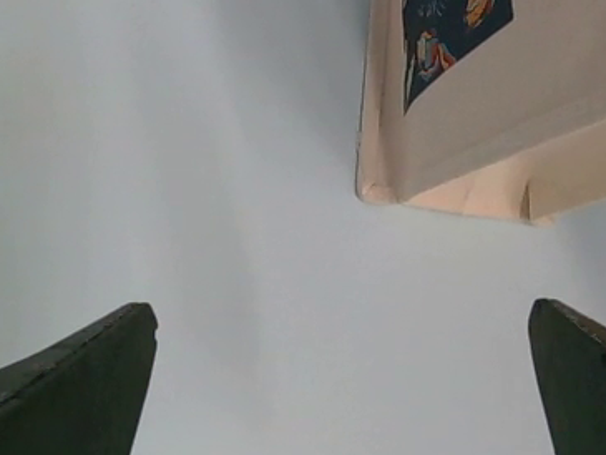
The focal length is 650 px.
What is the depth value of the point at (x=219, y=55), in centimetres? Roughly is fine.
around 40 centimetres

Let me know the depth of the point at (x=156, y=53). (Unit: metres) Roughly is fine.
around 0.39 metres

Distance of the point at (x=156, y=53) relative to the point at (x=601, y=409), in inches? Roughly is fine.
around 13 inches

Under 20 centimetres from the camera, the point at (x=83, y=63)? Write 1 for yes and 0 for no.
0

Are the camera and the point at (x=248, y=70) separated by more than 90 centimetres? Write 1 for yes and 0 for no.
0

